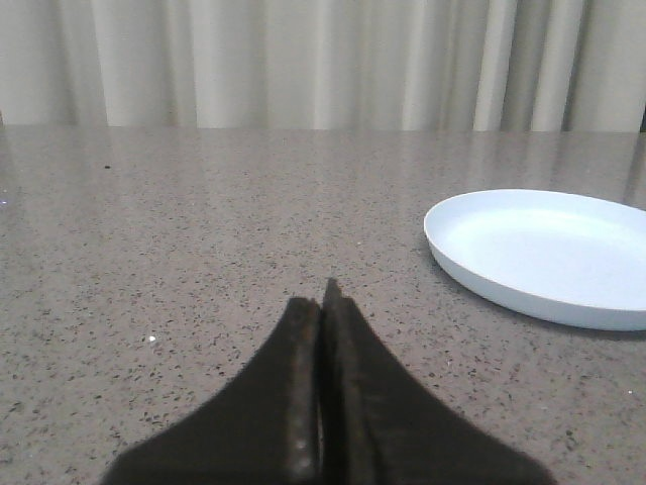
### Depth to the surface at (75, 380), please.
23 cm

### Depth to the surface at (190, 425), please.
7 cm

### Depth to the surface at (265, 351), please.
9 cm

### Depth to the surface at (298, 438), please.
6 cm

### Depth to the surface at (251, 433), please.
6 cm

